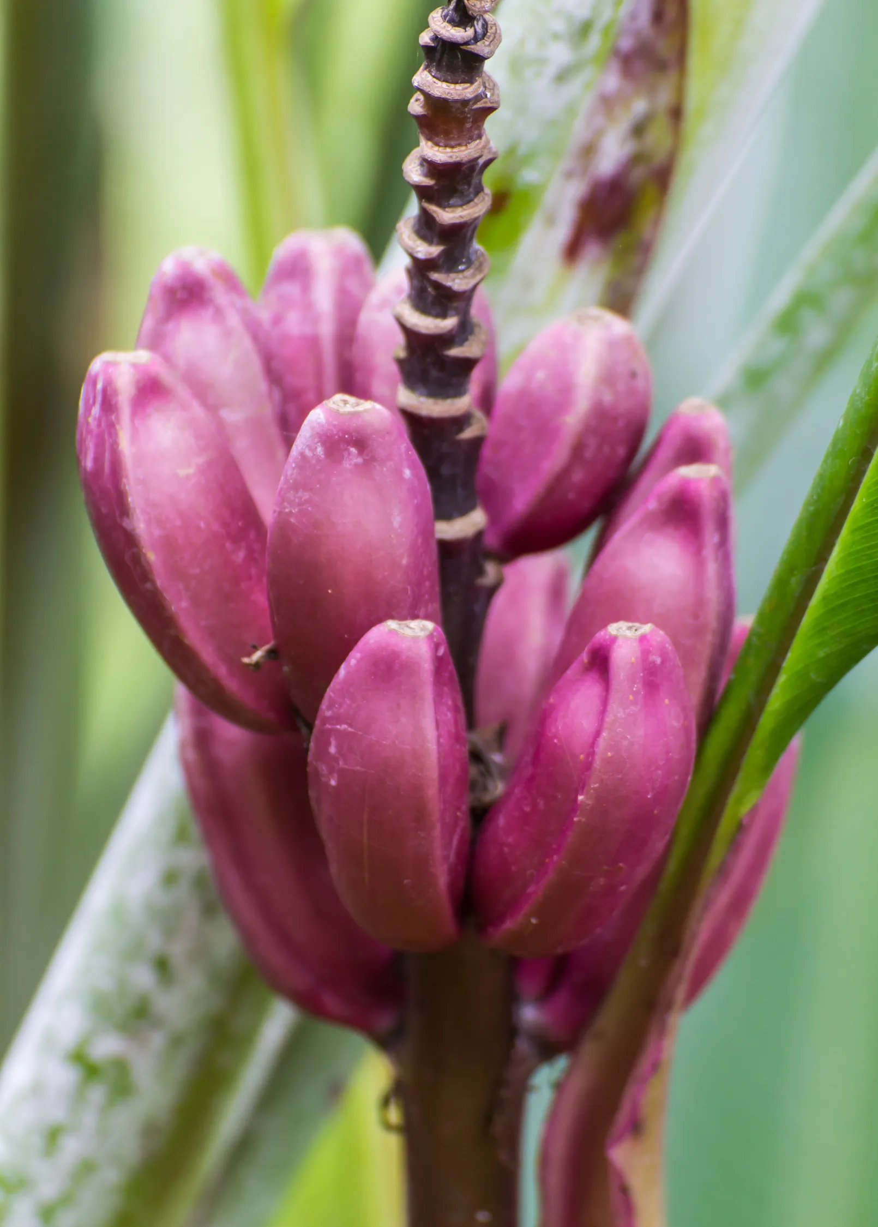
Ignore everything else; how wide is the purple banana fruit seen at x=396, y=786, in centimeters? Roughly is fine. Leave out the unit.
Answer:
3
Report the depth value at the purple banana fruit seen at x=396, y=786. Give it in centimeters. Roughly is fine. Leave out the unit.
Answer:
36
